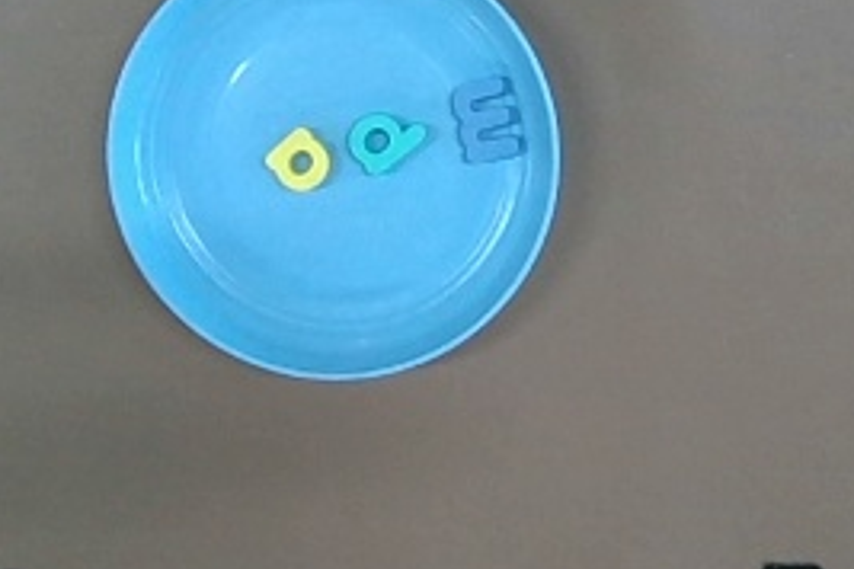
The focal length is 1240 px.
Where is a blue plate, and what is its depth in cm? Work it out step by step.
Pixel: (334, 254)
Edges: (110, 155), (558, 155)
Span in the image = 558 - 110 = 448 px
True span ≈ 19.7 cm
Distance = focal length × true span / span in the image = 1240 × 19.7 / 448 = 54.5 cm
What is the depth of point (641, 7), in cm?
55.5
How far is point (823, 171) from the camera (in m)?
0.559
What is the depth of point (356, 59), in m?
0.555
